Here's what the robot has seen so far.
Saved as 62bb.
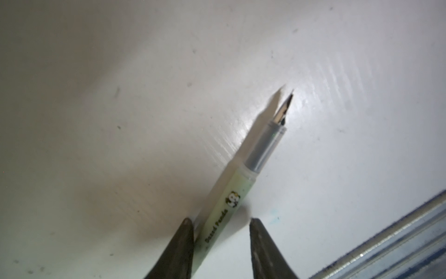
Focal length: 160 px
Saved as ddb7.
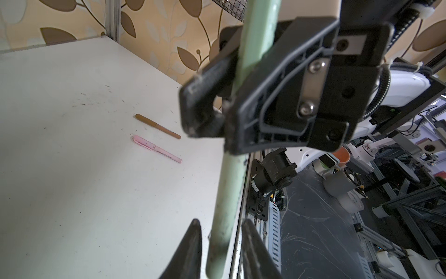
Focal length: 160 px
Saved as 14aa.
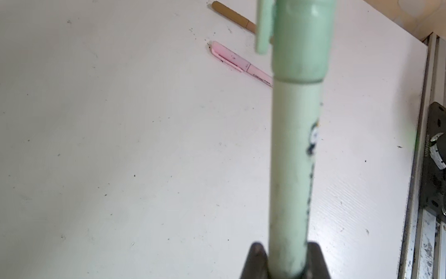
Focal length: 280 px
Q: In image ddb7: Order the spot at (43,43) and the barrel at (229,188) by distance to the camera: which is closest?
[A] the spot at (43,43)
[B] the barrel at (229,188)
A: [B]
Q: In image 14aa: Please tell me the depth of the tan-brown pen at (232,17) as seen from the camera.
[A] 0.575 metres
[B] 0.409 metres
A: [B]
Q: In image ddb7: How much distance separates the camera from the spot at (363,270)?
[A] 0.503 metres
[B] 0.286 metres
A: [A]
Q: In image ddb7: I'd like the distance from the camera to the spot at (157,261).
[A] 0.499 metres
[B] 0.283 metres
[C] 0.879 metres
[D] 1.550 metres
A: [B]
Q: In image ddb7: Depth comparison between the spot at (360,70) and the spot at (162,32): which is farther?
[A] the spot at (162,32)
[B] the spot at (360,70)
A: [A]
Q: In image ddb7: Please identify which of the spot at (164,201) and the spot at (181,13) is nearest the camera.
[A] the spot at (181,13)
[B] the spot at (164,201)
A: [B]
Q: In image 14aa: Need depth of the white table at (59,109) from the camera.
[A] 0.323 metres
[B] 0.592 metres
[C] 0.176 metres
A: [A]
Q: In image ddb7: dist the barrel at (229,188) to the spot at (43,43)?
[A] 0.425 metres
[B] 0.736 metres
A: [B]
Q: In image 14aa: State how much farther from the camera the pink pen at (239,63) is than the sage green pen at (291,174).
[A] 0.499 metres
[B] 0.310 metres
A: [B]
